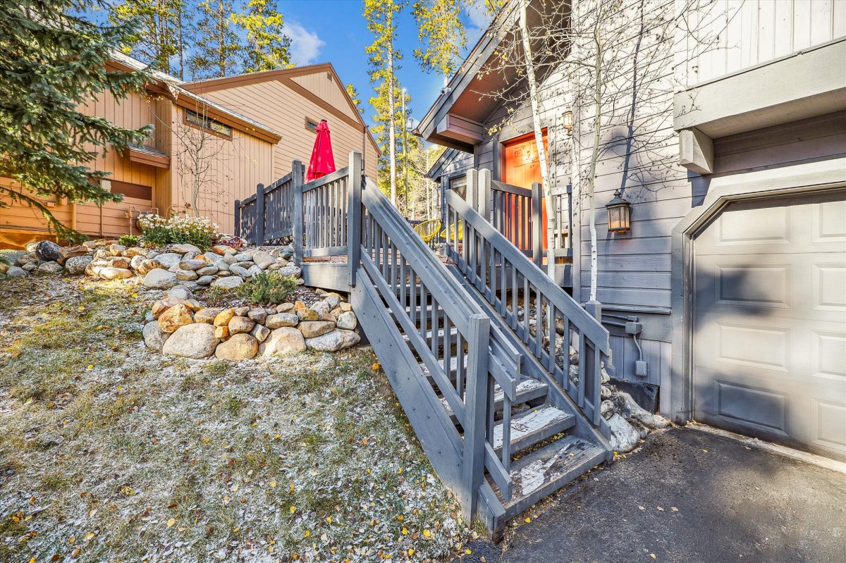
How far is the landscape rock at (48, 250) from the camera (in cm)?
407.0
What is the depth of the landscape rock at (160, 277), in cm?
375.4
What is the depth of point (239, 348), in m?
2.998
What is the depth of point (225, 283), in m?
3.788
